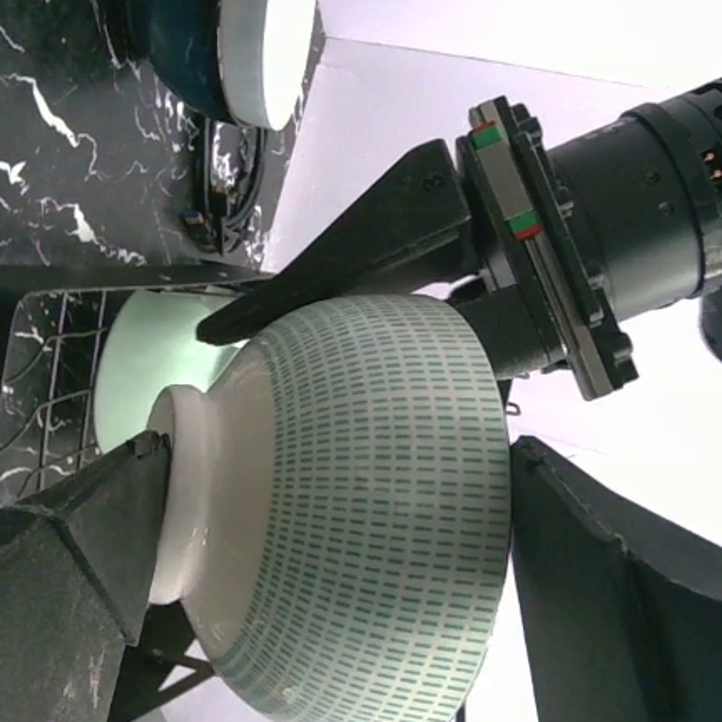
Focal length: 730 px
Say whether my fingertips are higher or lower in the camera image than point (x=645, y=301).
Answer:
Lower.
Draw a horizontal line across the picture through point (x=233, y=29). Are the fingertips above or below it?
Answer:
Below.
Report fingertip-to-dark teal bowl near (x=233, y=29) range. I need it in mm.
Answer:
285 mm.
